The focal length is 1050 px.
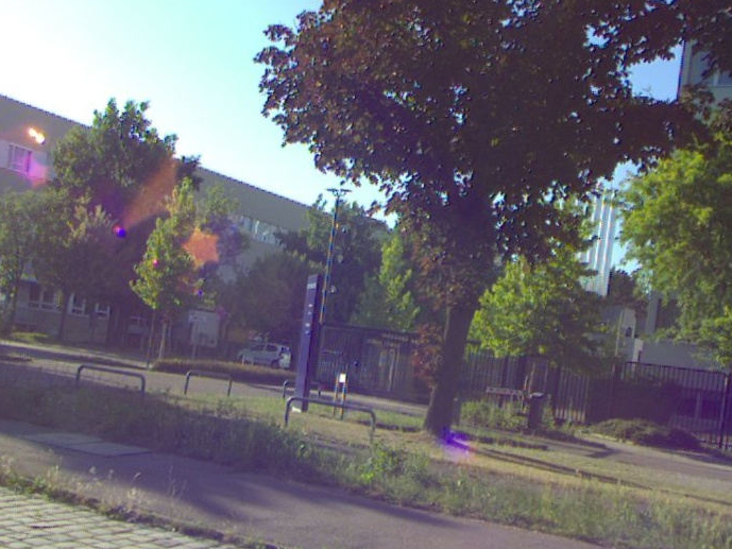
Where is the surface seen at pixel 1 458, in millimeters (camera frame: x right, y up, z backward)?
(-3183, -1540, -8830)

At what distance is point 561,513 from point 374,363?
3556 cm

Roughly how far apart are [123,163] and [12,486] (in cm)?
5290

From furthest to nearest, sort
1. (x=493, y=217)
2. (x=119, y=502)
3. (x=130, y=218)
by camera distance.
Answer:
(x=130, y=218) → (x=493, y=217) → (x=119, y=502)

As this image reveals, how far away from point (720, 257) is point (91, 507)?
33.9 metres

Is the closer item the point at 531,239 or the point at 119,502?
the point at 119,502

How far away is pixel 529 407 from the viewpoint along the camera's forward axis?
3225 cm

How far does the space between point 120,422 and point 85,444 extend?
3.08ft

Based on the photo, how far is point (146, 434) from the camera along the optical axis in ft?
37.3

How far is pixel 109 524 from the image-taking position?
7471 millimetres

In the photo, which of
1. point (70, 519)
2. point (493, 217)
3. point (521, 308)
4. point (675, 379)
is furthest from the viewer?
point (675, 379)

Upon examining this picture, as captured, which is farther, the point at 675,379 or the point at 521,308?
the point at 675,379

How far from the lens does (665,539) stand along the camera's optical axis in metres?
9.21

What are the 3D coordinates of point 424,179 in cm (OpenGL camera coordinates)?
(91, 145, -1725)

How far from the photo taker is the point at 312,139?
18.2 meters

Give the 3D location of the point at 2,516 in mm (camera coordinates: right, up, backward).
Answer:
(-2608, -1667, -7228)

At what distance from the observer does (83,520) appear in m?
7.45

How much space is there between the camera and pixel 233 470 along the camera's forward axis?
10201mm

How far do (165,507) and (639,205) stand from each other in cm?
3796

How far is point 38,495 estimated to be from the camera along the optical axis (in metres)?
8.19

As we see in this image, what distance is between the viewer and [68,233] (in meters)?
53.3

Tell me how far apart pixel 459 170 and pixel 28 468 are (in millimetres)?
10758

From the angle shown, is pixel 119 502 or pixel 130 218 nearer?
pixel 119 502
